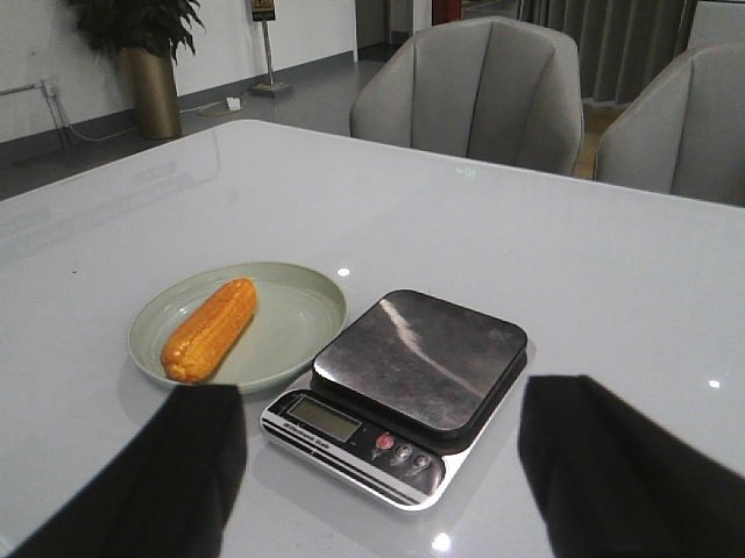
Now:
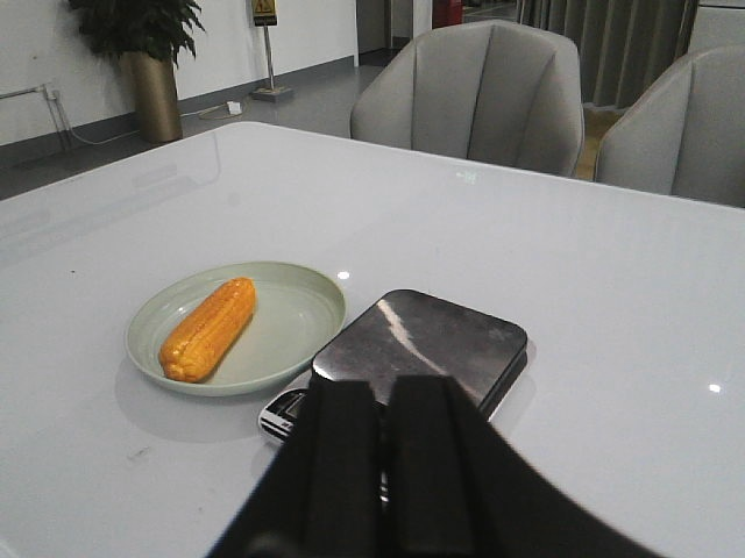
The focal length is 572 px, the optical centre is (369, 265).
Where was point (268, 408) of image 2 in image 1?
[269, 409]
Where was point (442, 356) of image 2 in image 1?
[443, 356]
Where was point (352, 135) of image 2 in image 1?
[351, 133]
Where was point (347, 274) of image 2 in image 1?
[347, 271]
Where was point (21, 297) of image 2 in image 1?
[22, 296]
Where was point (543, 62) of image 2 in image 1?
[542, 59]
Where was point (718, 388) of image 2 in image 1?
[718, 384]
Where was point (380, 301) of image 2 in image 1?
[380, 302]
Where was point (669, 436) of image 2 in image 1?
hidden
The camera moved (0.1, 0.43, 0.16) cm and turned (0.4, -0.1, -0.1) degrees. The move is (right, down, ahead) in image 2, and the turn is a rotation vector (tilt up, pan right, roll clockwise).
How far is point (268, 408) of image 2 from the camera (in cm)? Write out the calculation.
In image 1: (269, 409)
Lens distortion: small
Without the rotation = (269, 409) rotated by (-0.4, 0.1, 0.1) degrees = (270, 413)
Shift in y = 413 - 408 = 5 px, too small to triangulate
Estimated depth ≈ 42.5 cm
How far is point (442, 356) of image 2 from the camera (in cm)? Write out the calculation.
In image 1: (443, 356)
Lens distortion: small
Without the rotation = (443, 356) rotated by (-0.4, 0.1, 0.1) degrees = (444, 360)
Shift in y = 360 - 356 = 4 px, too small to triangulate
Estimated depth ≈ 44.8 cm
